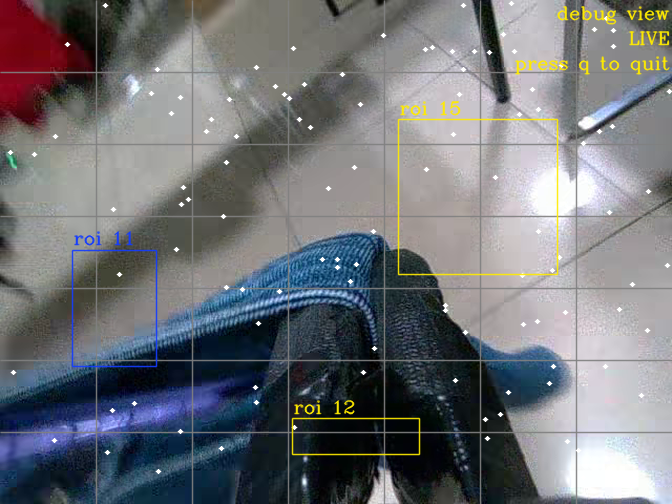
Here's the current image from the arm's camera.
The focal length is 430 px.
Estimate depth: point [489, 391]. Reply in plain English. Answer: It's about 6.0 centimeters away.
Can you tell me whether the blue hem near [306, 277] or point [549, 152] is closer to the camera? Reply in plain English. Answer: the blue hem near [306, 277]
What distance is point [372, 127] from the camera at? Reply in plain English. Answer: 101.1 centimeters, roughly.
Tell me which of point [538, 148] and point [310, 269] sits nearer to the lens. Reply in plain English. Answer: Point [310, 269] is closer.
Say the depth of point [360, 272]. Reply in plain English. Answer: I'd estimate 8.3 centimeters.
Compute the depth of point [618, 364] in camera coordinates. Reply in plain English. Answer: I'd say 61.7 centimeters.
